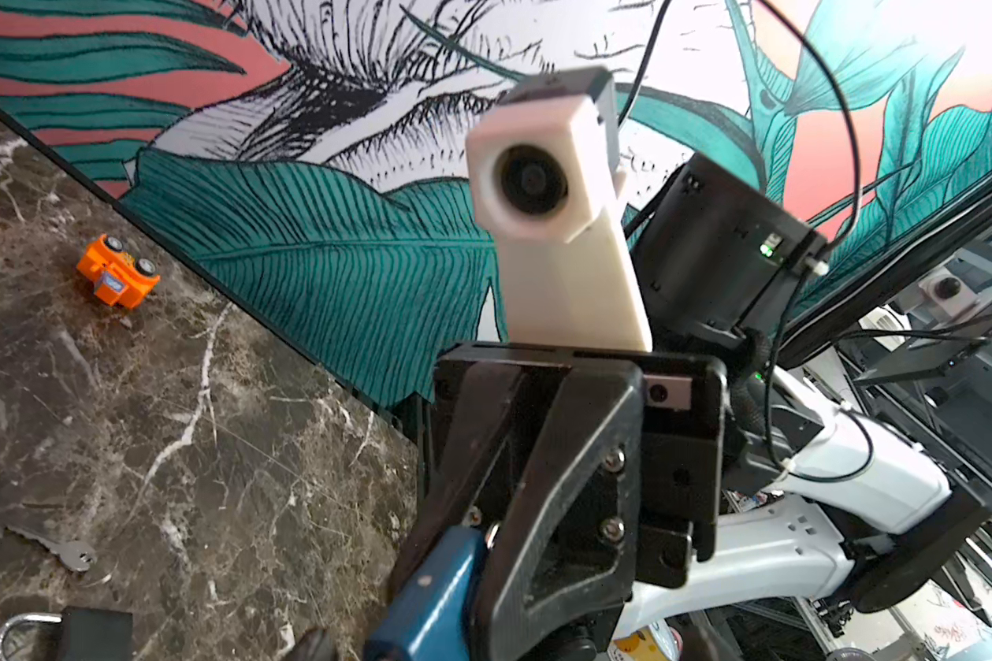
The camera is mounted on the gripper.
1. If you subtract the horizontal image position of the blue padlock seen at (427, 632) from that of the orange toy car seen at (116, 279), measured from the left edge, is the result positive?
no
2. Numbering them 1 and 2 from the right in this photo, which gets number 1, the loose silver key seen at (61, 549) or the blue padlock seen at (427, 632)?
the blue padlock
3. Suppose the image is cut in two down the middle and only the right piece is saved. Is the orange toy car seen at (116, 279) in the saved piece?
no
